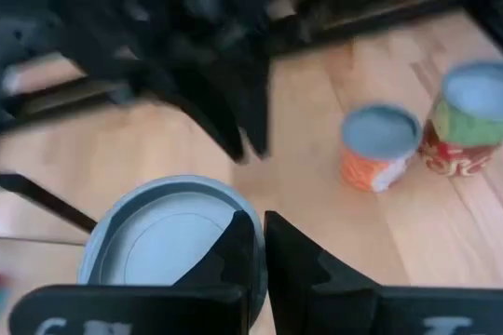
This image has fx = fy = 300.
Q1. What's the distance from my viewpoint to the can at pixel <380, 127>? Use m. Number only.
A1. 0.259

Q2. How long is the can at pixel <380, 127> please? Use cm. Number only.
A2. 7.9

